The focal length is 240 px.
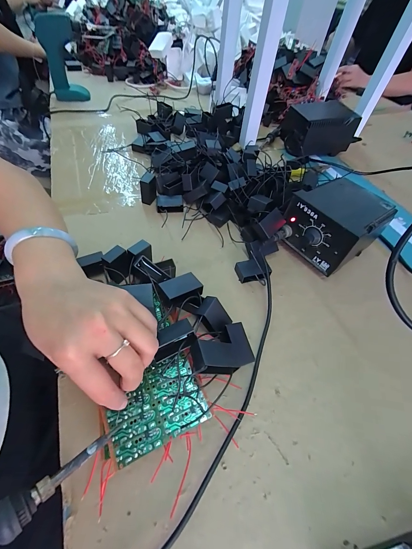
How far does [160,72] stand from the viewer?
2.751 ft

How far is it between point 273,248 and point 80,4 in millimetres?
1893

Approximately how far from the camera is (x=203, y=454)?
9.24 inches

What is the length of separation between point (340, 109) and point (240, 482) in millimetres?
764

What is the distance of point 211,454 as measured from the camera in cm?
23.6

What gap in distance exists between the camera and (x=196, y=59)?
84.0cm

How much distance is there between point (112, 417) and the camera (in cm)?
22.5

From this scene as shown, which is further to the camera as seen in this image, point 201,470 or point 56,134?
point 56,134

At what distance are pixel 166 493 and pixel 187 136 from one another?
0.644 meters

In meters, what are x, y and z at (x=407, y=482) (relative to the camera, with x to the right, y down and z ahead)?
(0.197, 0.203, 0.235)

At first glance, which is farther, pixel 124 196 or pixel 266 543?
pixel 124 196

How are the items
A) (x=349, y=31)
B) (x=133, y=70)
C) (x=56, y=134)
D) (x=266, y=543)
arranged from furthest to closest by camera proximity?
(x=133, y=70), (x=349, y=31), (x=56, y=134), (x=266, y=543)

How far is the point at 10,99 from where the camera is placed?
83.0 cm

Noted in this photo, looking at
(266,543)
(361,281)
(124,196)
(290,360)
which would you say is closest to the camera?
(266,543)

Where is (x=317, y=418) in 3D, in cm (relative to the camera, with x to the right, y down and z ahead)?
(12.2, 15.8, 26.4)

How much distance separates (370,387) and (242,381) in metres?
0.155

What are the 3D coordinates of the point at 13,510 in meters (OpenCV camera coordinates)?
(-0.123, 0.150, 0.153)

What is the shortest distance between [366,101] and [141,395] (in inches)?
31.64

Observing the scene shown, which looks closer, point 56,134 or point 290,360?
point 290,360

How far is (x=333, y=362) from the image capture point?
300 mm

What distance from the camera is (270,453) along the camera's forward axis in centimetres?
23.9

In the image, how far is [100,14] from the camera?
3.007 feet

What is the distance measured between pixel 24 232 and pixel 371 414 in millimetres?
414
